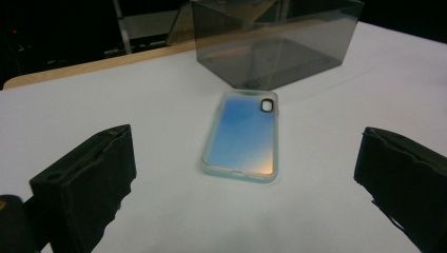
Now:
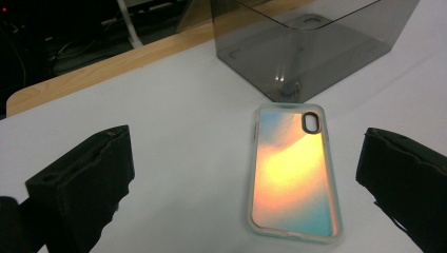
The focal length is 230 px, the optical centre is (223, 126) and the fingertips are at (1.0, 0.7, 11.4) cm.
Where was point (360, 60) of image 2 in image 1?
[312, 66]
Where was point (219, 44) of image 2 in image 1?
[199, 52]
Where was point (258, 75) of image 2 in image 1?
[230, 74]
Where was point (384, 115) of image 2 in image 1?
[329, 105]
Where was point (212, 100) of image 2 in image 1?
[187, 88]
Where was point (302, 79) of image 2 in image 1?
[265, 78]
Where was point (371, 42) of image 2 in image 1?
[325, 58]
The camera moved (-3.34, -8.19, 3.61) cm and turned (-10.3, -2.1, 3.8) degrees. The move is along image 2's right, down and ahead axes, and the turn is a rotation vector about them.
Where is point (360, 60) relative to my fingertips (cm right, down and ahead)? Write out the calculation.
In image 1: (312, 66)
Lens distortion: small
With the camera's turn undone = (312, 66) rotated by (10.3, 2.1, -3.8) degrees = (323, 11)
Shift in y = 11 - 60 = -49 px
Pixels from centre = 11 - 126 = -115 px
Depth = (focal length * move down - pixels from centre * move ahead) / shift = (230 * (-8.19) - (-115) * 3.61) / (-49) = (-1883.7 - (-415.15)) / (-49) = -1468.55 / (-49) = 30.0 cm
Right of the camera ≈ 18.0 cm
Down from the camera ≈ -8.8 cm
Offset = (right, down, depth) - fingertips = (18.0, -8.8, 30.0) - (1.0, 0.7, 11.4) = (17.0, -9.5, 18.6) cm
Between the fingers? no
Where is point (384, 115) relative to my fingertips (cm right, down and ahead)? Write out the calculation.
In image 1: (329, 105)
Lens distortion: small
With the camera's turn undone = (329, 105) rotated by (10.3, 2.1, -3.8) degrees = (340, 54)
Shift in y = 54 - 115 = -61 px
Pixels from centre = 54 - 126 = -72 px
Depth = (focal length * move down - pixels from centre * move ahead) / shift = (230 * (-8.19) - (-72) * 3.61) / (-61) = (-1883.7 - (-259.92)) / (-61) = -1623.78 / (-61) = 26.6 cm
Right of the camera ≈ 18.8 cm
Down from the camera ≈ -1.3 cm
Offset = (right, down, depth) - fingertips = (18.8, -1.3, 26.6) - (1.0, 0.7, 11.4) = (17.8, -2.0, 15.2) cm
Between the fingers? no
